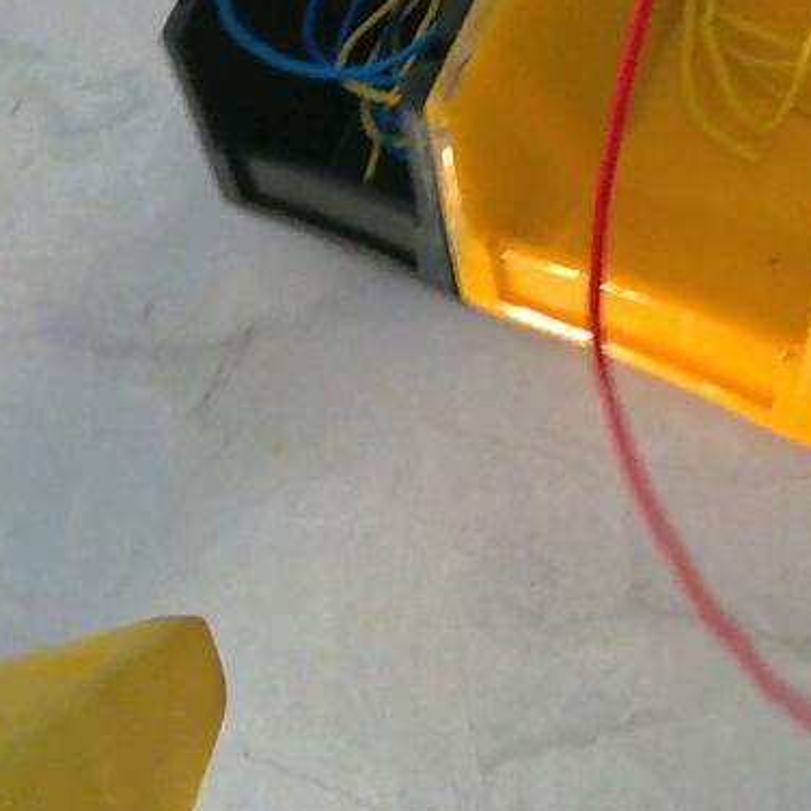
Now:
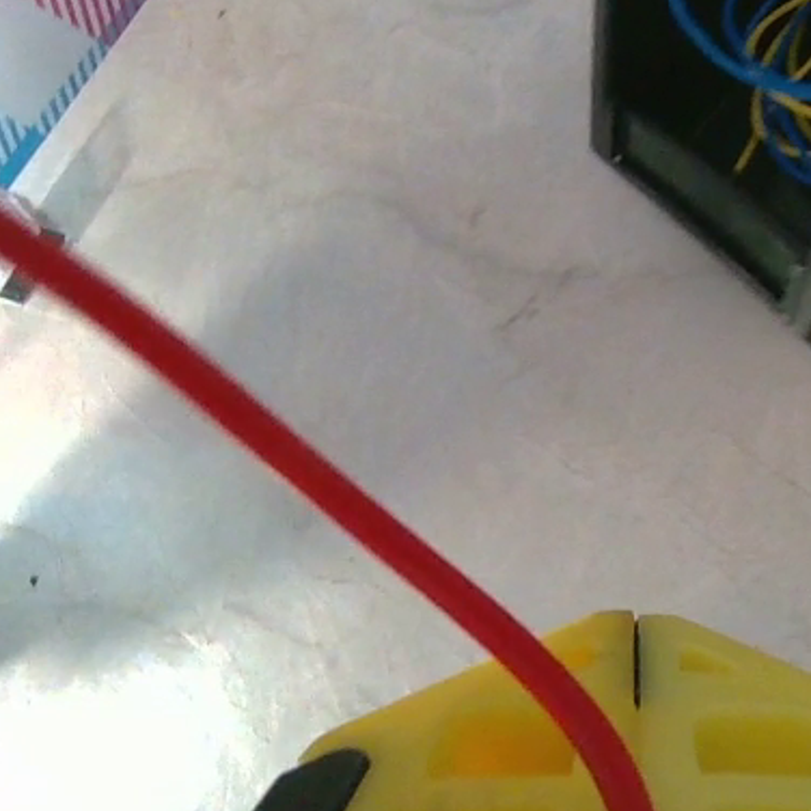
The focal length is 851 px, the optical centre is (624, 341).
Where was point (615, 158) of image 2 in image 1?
[250, 202]
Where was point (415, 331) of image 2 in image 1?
[112, 446]
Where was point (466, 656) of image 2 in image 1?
[240, 749]
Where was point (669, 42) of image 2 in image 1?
[261, 76]
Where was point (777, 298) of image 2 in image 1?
[415, 268]
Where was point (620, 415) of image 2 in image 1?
[328, 444]
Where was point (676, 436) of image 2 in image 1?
[384, 442]
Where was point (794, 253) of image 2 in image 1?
[409, 217]
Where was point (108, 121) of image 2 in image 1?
out of view
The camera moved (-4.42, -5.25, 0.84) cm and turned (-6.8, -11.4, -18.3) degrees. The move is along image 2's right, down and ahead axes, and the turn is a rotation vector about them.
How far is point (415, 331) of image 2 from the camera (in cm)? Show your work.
In image 1: (112, 446)
Lens distortion: small
Corrected for the turn = (112, 446) rotated by (6.8, 11.4, 18.3) degrees = (326, 215)
Disparity in y = 215 - 331 = -116 px
Pixels from centre = 215 - 341 = -126 px
Depth = (focal length · move down - pixels from centre · move ahead) / disparity = (851 · (-5.25) - (-126) · 0.84) / (-116) = (-4467.75 - (-105.84)) / (-116) = -4361.91 / (-116) = 37.6 cm
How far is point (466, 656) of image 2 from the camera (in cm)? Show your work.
In image 1: (240, 749)
Lens distortion: small
Corrected for the turn = (240, 749) rotated by (6.8, 11.4, 18.3) degrees = (358, 509)
Disparity in y = 509 - 656 = -147 px
Pixels from centre = 509 - 341 = 168 px
Depth = (focal length · move down - pixels from centre · move ahead) / disparity = (851 · (-5.25) - 168 · 0.84) / (-147) = (-4467.75 - 141.12) / (-147) = -4608.87 / (-147) = 31.4 cm
